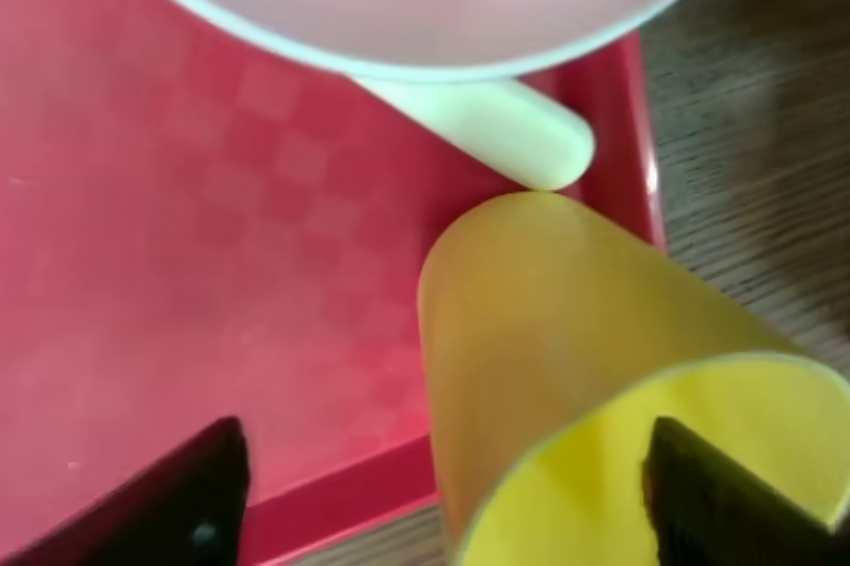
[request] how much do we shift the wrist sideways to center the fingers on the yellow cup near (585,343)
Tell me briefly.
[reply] Something like 20 mm right.
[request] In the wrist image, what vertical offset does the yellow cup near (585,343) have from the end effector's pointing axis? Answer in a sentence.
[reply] Moving 19 mm up aligns it.
